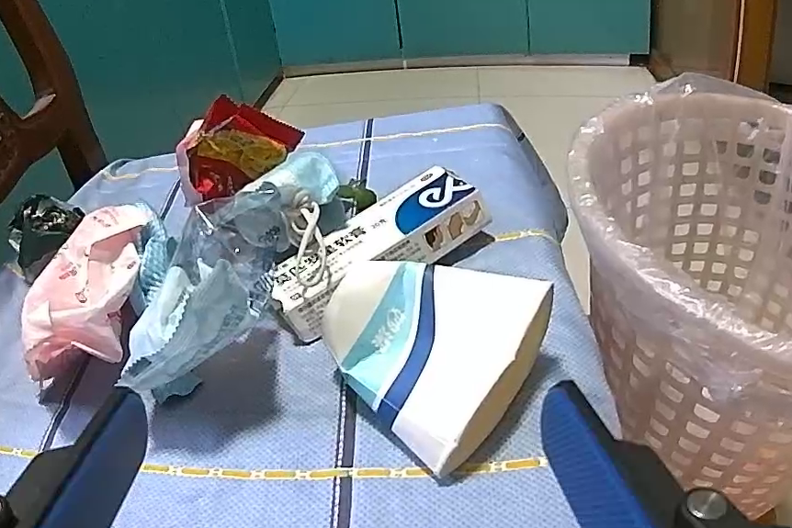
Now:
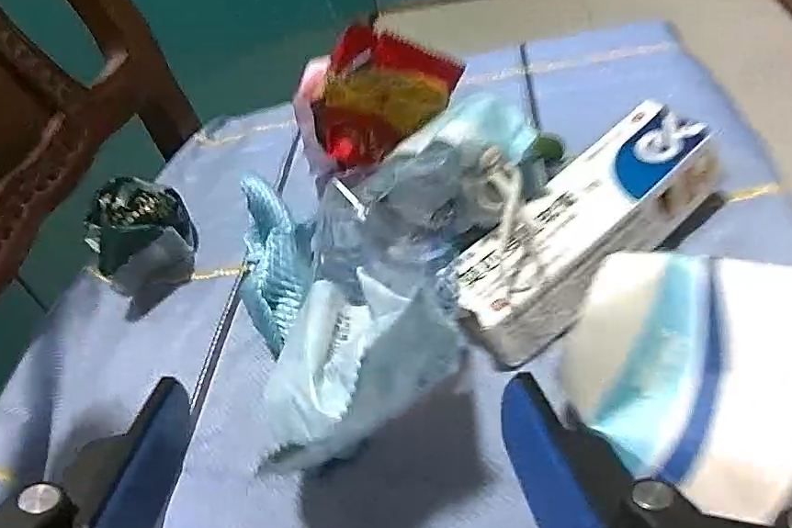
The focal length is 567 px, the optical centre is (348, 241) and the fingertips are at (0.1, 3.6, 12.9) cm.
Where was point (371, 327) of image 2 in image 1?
[196, 289]
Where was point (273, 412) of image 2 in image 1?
[134, 344]
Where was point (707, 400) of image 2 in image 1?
[417, 355]
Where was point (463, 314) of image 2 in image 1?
[273, 303]
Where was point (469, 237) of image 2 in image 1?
[287, 254]
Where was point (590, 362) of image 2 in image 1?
[339, 326]
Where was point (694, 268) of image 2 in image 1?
[419, 270]
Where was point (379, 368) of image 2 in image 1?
[196, 311]
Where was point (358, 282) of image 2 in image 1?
[199, 270]
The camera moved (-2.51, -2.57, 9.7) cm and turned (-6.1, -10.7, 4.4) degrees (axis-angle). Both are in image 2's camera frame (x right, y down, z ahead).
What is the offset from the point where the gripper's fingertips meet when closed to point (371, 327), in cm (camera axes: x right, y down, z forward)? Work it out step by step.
Same point in image 1: (196, 289)
Lens distortion: small
Without the rotation = (196, 289) rotated by (6.1, 10.7, -4.4) degrees = (307, 235)
Disparity in y = 235 - 327 = -92 px
Pixels from centre = 235 - 241 = -6 px
Depth = (focal length * move down - pixels from centre * move ahead) / disparity = (567 * (-2.57) - (-6) * 9.7) / (-92) = (-1457.19 - (-58.2)) / (-92) = -1398.99 / (-92) = 15.2 cm
Right of the camera = (x - centre x) * depth / focal length = (371 - 348) * 15.2 / 567 = 0.6 cm
Down from the camera = (y - centre y) * depth / focal length = (327 - 241) * 15.2 / 567 = 2.3 cm
From the fingertips = (right, down, depth) - fingertips = (0.6, 2.3, 15.2) - (0.1, 3.6, 12.9) = (0.5, -1.3, 2.3) cm
Is that point where the fingertips would close? no
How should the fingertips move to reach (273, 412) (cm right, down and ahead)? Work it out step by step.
Same point in image 1: (134, 344)
Lens distortion: small
Without the rotation = (134, 344) rotated by (6.1, 10.7, -4.4) degrees = (256, 290)
Disparity in y = 290 - 412 = -122 px
Pixels from centre = 290 - 241 = 49 px
Depth = (focal length * move down - pixels from centre * move ahead) / disparity = (567 * (-2.57) - 49 * 9.7) / (-122) = (-1457.19 - 475.3) / (-122) = -1932.49 / (-122) = 15.8 cm
Right of the camera ≈ -2.2 cm
Down from the camera ≈ 5.0 cm
From the fingertips = (right, down, depth) - fingertips = (-2.2, 5.0, 15.8) - (0.1, 3.6, 12.9) = (-2.3, 1.4, 2.9) cm
Is that point where the fingertips would close? no
